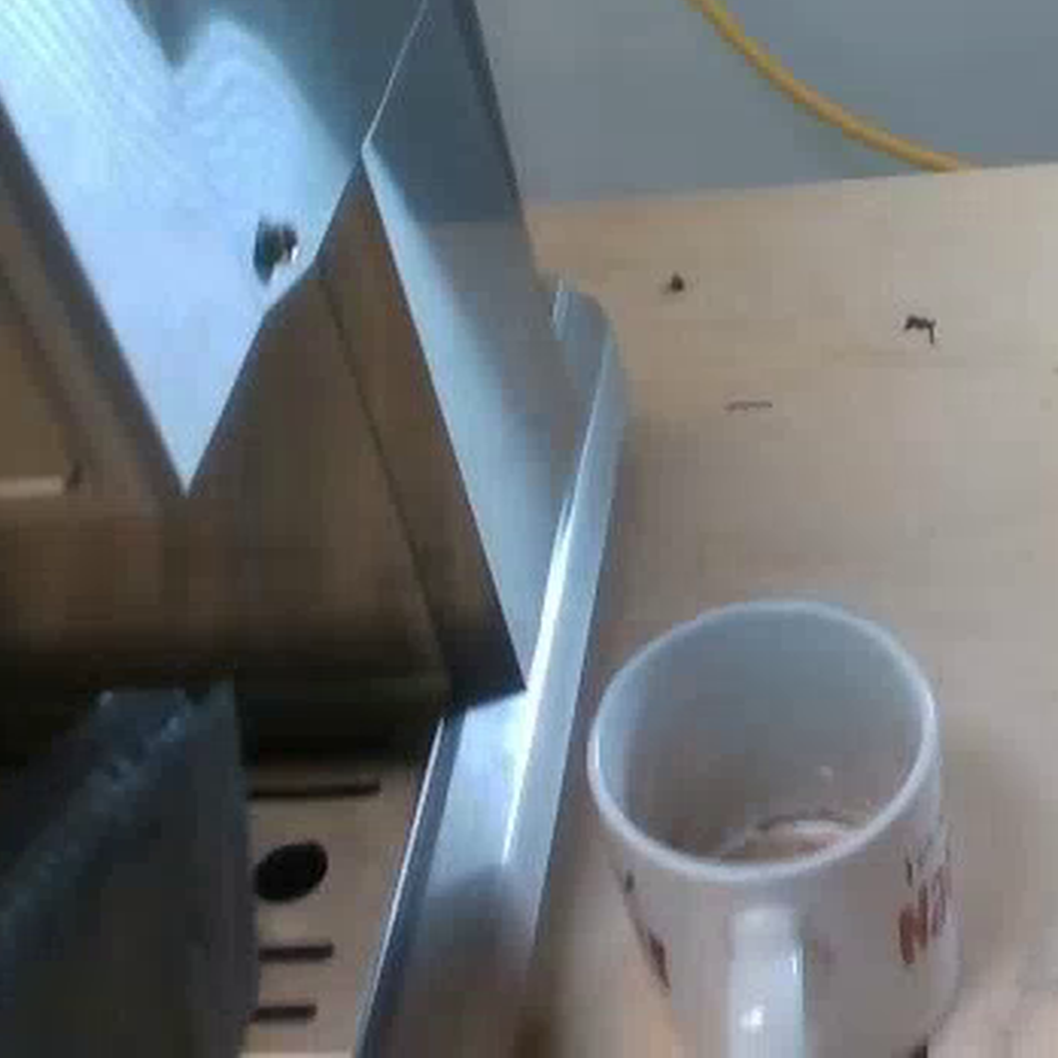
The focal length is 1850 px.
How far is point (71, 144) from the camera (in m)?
0.282
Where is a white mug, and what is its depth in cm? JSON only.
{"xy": [874, 907], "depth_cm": 41.9}
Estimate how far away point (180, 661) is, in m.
0.507
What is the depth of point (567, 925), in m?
0.508
